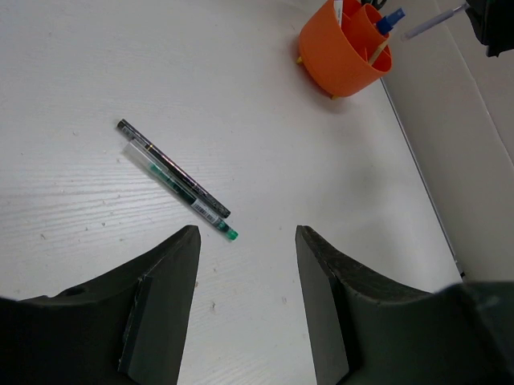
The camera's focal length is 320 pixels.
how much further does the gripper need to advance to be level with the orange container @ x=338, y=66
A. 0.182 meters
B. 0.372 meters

B.

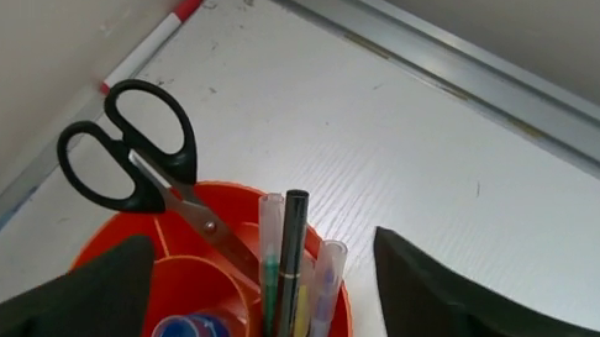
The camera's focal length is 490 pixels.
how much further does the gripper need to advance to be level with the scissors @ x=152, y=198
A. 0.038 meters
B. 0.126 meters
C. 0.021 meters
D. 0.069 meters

D.

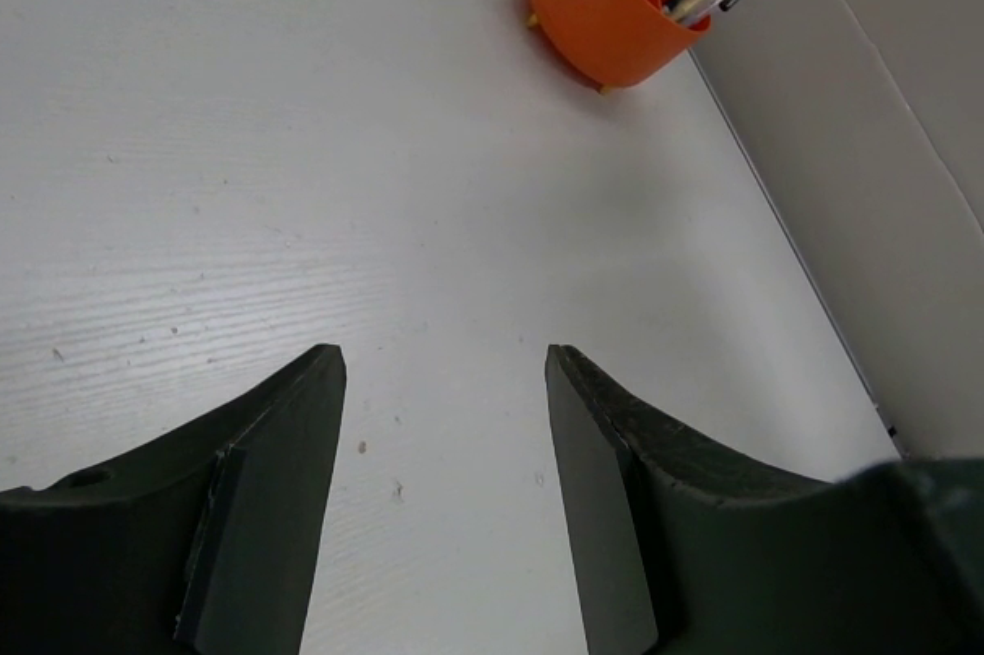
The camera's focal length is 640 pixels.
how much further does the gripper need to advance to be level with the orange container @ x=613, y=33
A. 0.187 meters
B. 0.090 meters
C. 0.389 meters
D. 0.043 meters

C.

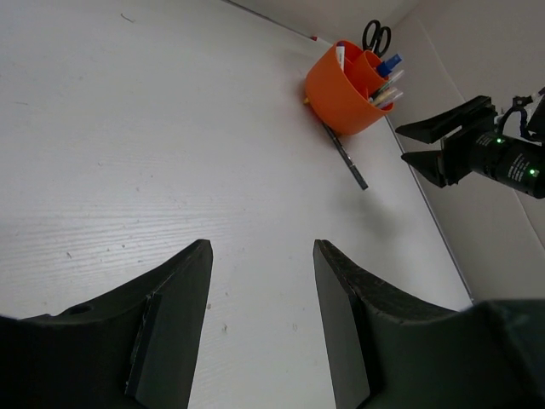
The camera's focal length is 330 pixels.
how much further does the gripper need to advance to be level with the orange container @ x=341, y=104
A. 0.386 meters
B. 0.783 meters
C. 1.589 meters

A.

